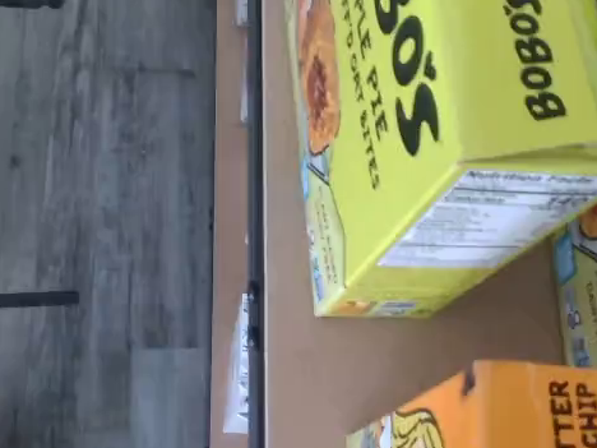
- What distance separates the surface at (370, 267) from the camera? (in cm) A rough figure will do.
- 25 centimeters
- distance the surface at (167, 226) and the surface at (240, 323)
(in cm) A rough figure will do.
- 31 centimeters
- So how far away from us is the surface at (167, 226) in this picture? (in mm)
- 1063 millimeters
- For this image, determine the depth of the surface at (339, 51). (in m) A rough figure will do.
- 0.26 meters
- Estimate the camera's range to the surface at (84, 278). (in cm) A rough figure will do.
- 102 centimeters
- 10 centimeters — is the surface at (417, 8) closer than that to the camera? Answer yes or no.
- no
